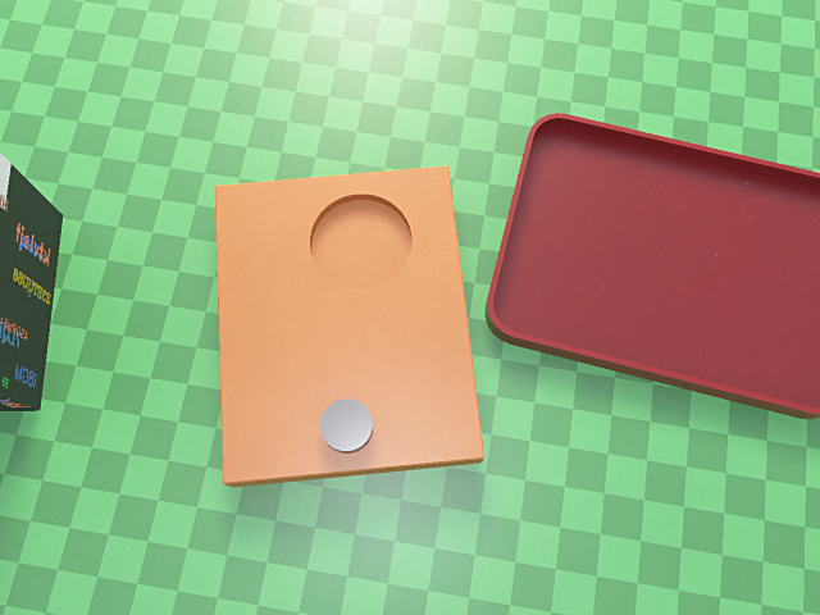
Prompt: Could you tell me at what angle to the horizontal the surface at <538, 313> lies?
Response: 0°.

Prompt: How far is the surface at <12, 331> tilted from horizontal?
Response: 90°.

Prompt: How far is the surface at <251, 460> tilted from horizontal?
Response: 0°.

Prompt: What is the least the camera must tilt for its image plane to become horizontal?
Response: 17°.

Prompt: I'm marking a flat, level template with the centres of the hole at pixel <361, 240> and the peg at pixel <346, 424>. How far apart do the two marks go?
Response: 3 in.

